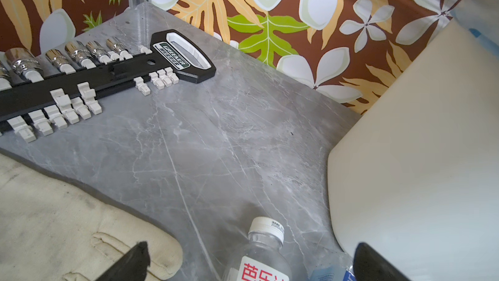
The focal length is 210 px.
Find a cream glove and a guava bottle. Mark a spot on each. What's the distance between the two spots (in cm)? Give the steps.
Cream glove: pixel (38, 238), depth ~ 17.8 cm
Guava bottle: pixel (258, 274), depth ~ 19.6 cm
Difference in the image plane ~ 19.2 cm
Depth difference = 19.6 - 17.8 = 1.8 cm
Total distance = sqrt(difference in the image plane**2 + depth difference**2) = sqrt(19.2**2 + 1.8**2) = 19.3 cm
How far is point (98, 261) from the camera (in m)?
0.184
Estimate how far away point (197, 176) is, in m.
0.279
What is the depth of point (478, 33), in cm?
17.3
